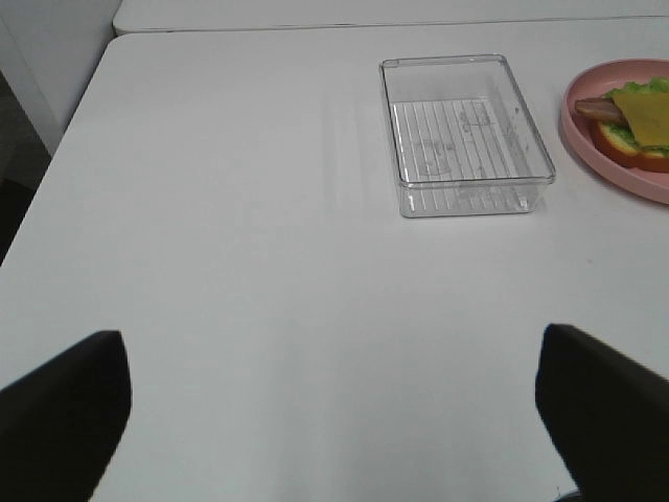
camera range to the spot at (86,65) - 24.6 inches
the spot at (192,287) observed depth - 16.7 inches
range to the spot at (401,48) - 25.6 inches
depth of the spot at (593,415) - 3.9 inches
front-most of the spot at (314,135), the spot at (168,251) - The spot at (168,251)
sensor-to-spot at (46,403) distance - 3.5 inches
